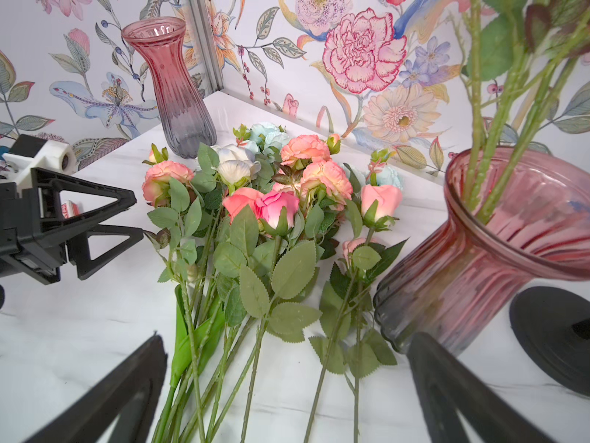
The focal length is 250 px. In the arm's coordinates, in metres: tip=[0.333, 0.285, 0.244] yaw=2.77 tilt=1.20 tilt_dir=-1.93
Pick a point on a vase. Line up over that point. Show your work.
Vase: pixel (563, 231)
Where the gripper would land: (294, 418)
Error right in the picture ≈ 0.181 m
Error up in the picture ≈ 0.077 m
Picture right, in the arm's axes = (cos(yaw), sin(yaw)) = (cos(2.77), sin(2.77)) = (-0.932, 0.363)
Picture up, in the arm's axes = (-sin(yaw), cos(yaw)) = (-0.363, -0.932)
Move = error right × picture right + error up × picture up = 0.181 × (-0.932, 0.363) + 0.077 × (-0.363, -0.932) = (-0.197, -0.006) m
Target = tip + move = (0.333, 0.285) + (-0.197, -0.006) = (0.136, 0.279) m
Length of the move = √((-0.197)² + (-0.006)²) = 0.197 m
Lined up before the move (within 0.02 m)? 0.197 ≥ 0.02, so no
